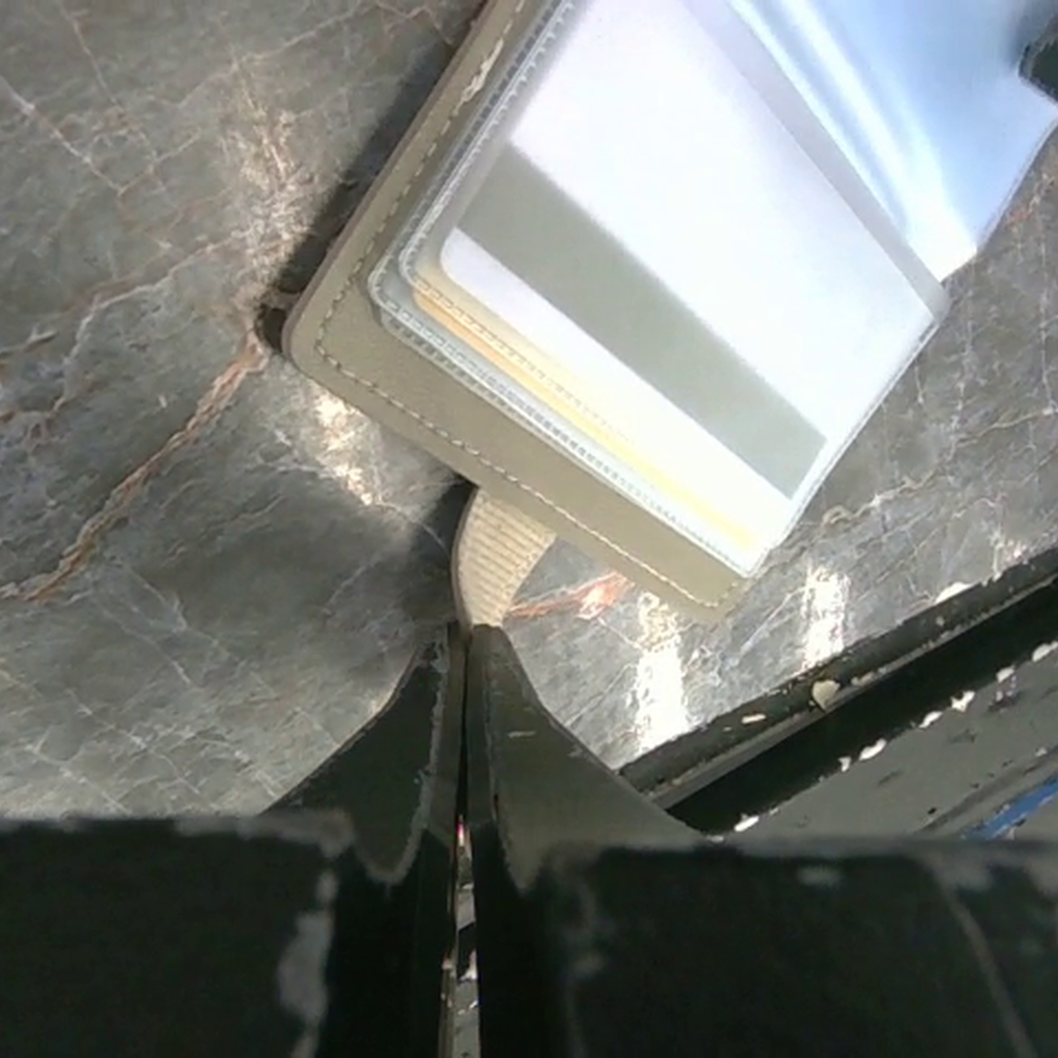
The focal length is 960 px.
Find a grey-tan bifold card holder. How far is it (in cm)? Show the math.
Pixel: (571, 307)
Edge pixels: (480, 489), (779, 68)
Apparent size = √((779 − 480)² + (489 − 68)²) = 516 px
True size ≈ 7.8 cm
Distance from the camera = focal length × true size ÷ apparent size = 960 × 7.8 ÷ 516 = 14.5 cm
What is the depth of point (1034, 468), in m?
0.229
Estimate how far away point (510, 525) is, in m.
0.157
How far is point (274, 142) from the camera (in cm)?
12.0
